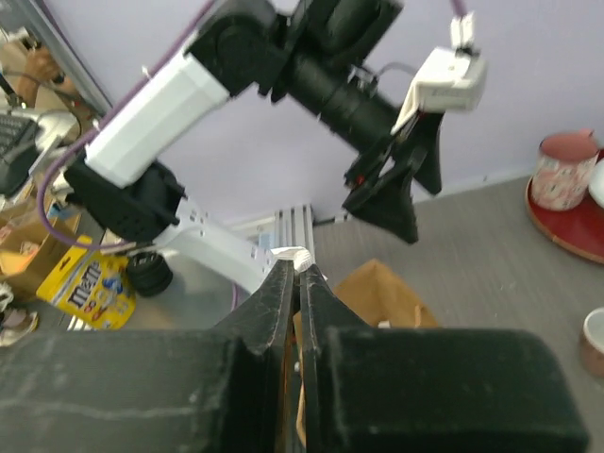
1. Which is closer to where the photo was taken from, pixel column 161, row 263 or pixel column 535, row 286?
Pixel column 535, row 286.
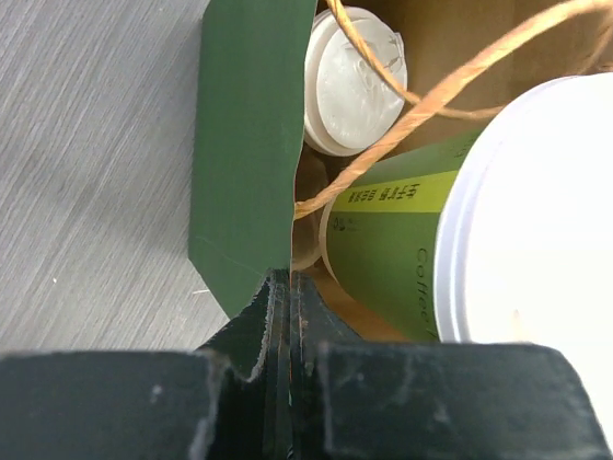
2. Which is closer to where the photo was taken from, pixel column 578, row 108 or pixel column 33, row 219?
Pixel column 578, row 108.
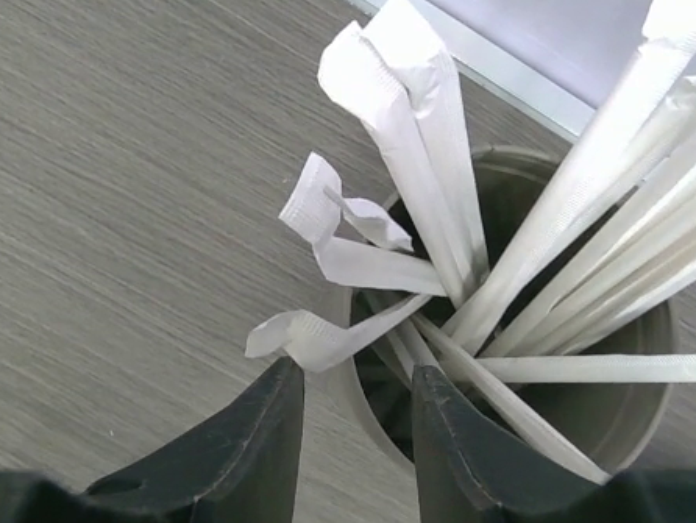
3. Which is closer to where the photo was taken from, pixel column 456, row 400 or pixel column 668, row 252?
Pixel column 456, row 400.
